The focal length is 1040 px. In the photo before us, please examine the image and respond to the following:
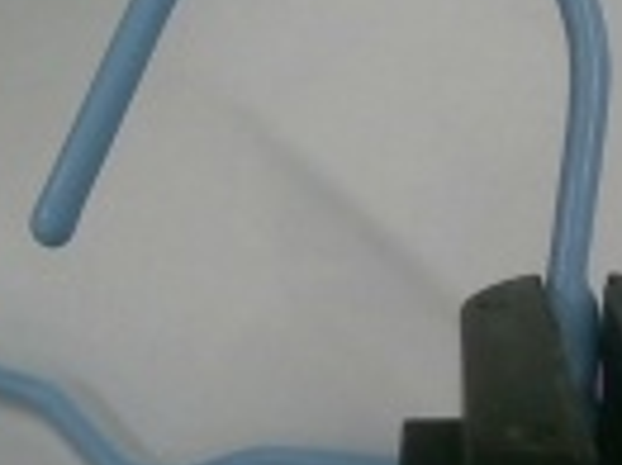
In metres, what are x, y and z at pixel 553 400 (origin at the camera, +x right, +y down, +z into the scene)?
(0.019, 0.013, 0.078)

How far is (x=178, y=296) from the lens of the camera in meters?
0.180

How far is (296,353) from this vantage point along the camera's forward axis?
17.2 cm

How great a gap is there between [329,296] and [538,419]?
10.0cm

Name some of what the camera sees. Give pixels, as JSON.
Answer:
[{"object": "blue wire hanger", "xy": [586, 64]}]

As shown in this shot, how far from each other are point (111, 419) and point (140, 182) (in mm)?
43

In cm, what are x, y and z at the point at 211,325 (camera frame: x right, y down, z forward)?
(-1.6, 1.6, 17.7)

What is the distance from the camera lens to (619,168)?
0.573ft

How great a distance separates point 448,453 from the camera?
8.4cm

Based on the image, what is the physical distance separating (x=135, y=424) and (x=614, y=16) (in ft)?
0.364

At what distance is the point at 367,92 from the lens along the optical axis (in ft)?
0.622

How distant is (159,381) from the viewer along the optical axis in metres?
0.175

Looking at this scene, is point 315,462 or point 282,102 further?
point 282,102

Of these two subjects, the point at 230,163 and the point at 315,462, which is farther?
the point at 230,163

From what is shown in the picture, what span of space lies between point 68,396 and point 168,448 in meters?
0.019

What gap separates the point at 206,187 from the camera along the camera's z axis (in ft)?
0.616

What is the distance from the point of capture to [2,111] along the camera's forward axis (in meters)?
0.202
